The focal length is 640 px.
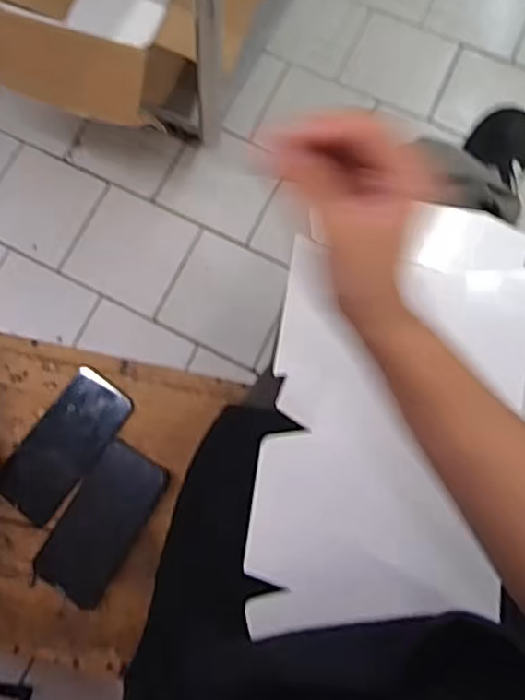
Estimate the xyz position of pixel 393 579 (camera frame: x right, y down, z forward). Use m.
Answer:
(0.091, 0.159, 0.508)

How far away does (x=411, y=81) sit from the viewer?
1.287 m

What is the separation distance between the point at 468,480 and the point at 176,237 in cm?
90.4

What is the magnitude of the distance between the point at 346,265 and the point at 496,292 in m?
0.221

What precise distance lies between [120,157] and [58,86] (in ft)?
0.943

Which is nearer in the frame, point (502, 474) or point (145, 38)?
point (502, 474)

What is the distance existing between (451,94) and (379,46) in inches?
7.12

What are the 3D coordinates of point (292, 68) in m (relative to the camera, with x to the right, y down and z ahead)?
(0.065, -0.584, 1.262)

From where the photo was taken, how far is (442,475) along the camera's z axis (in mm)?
383

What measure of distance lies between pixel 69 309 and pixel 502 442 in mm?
970

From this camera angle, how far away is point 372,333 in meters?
0.343

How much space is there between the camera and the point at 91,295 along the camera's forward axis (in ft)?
3.916

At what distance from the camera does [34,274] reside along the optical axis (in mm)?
1185

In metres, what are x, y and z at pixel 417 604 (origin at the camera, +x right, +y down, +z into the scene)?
(0.106, 0.174, 0.507)

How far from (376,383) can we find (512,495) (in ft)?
0.277

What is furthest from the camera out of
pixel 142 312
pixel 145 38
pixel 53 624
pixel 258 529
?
pixel 142 312

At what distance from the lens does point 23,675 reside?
43.95 inches

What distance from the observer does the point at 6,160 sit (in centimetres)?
121.6

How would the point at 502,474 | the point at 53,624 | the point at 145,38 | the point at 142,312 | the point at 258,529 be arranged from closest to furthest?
the point at 502,474 → the point at 258,529 → the point at 53,624 → the point at 145,38 → the point at 142,312

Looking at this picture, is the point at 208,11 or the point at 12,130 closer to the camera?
the point at 208,11

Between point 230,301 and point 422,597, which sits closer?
point 422,597

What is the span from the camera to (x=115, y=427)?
0.706 meters

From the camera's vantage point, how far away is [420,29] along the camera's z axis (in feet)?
4.298
